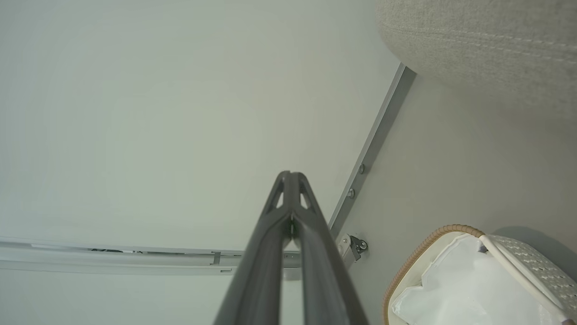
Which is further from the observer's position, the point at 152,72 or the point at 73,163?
the point at 73,163

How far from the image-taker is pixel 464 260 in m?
0.39

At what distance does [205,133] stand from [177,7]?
29.2cm

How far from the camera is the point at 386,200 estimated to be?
2.341 ft

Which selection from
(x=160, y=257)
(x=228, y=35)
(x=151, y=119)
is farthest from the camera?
(x=160, y=257)

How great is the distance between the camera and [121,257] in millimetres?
714

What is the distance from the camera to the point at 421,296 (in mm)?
439

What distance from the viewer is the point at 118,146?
0.59m

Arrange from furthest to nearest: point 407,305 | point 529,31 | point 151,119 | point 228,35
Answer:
point 151,119 → point 228,35 → point 407,305 → point 529,31

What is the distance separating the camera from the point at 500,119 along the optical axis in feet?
1.43

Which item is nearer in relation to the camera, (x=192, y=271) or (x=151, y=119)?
(x=151, y=119)

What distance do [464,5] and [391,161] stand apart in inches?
23.00

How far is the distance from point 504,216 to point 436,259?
14.7 centimetres

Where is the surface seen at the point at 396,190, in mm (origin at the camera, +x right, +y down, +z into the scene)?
(315, 81, 679)

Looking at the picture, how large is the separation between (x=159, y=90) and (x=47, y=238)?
651mm

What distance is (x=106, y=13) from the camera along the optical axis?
0.45m

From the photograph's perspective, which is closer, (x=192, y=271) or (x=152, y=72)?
(x=152, y=72)

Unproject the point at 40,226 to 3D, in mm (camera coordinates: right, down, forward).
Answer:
(-773, 200, 676)

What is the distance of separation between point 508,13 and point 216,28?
51.5 centimetres

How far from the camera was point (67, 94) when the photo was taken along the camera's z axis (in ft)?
1.66

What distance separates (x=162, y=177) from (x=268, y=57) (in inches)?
17.74

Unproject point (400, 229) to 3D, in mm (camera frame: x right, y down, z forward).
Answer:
(310, 185, 643)

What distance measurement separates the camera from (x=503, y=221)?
41.0 cm
